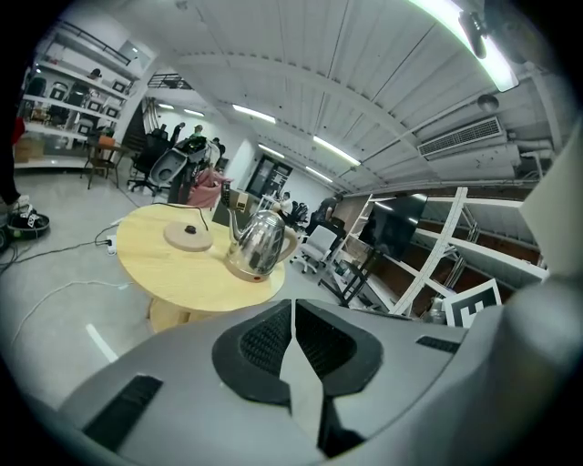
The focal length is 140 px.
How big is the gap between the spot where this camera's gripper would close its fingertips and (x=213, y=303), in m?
0.23

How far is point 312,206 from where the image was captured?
5683 mm

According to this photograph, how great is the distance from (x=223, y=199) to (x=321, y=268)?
109.44 inches

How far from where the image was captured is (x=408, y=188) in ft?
7.89

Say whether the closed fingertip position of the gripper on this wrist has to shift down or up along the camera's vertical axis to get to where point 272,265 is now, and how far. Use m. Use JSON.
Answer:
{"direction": "down", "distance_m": 0.049}

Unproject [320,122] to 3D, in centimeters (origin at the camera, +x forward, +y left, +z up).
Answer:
(263.6, -63.1, 252.4)

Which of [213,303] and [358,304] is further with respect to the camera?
[358,304]

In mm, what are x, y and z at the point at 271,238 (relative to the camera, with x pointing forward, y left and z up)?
(386, 59, -20)

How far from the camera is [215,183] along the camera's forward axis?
203.0 cm

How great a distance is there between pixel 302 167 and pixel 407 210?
15.694ft

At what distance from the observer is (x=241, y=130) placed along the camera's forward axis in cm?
423.4

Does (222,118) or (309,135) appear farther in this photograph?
(222,118)

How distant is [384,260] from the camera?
7.375 feet

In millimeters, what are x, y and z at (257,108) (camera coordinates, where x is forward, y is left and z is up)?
(3064, 1003, 3510)

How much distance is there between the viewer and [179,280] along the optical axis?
0.780 feet

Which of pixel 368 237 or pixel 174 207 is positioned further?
pixel 368 237

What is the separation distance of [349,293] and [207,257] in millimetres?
2229

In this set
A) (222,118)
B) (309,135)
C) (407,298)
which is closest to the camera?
(407,298)

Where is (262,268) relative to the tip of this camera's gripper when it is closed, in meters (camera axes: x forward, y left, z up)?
(0.274, 0.094, -0.051)

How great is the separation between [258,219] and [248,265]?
0.426 feet

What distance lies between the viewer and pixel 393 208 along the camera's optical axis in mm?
1472

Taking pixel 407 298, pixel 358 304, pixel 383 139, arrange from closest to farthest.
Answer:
1. pixel 407 298
2. pixel 358 304
3. pixel 383 139

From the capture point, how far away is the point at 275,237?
0.39 m

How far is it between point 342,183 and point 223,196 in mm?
5563

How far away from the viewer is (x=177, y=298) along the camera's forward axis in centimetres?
20.0

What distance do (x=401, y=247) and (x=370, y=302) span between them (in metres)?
1.35

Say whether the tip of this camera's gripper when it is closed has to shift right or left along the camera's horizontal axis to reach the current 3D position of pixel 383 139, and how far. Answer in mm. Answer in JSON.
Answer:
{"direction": "right", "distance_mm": 1735}
